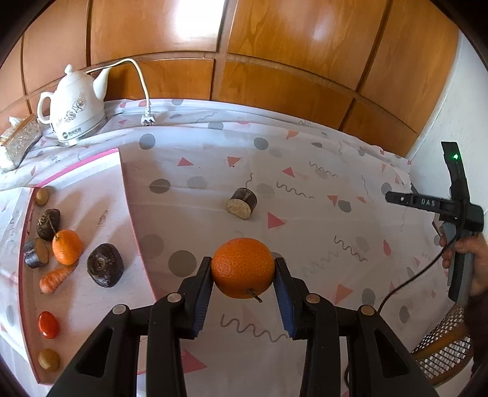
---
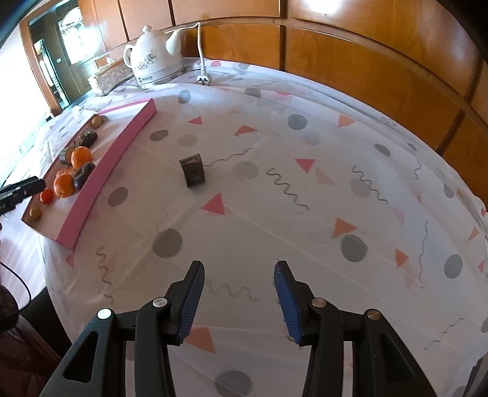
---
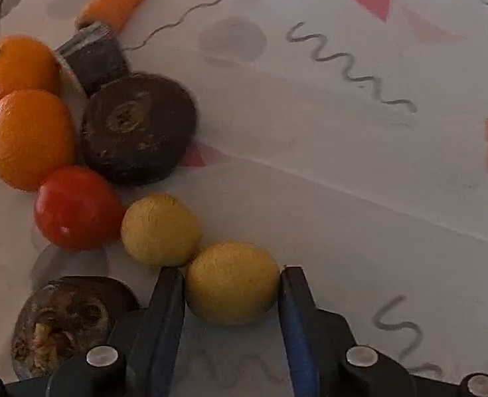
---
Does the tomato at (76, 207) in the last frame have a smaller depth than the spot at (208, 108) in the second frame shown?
Yes

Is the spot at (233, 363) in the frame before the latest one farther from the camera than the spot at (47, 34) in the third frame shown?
No

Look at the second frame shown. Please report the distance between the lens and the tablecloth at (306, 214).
About 19.6 cm

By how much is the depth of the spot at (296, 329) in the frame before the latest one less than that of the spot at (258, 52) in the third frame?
11.2 cm

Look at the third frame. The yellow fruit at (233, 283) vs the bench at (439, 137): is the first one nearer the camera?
Yes

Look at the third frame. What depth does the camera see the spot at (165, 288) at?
About 10.8 cm

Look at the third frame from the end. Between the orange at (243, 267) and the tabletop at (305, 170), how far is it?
About 30.3 cm

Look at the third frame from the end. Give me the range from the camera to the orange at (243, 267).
About 9.4 cm

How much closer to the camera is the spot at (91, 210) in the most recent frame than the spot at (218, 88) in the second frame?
19.1 cm

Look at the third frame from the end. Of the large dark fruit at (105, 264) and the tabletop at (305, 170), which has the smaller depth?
The large dark fruit

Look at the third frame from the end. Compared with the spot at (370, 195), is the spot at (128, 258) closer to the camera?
Yes

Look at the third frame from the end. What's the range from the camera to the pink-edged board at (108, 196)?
About 21.5 cm

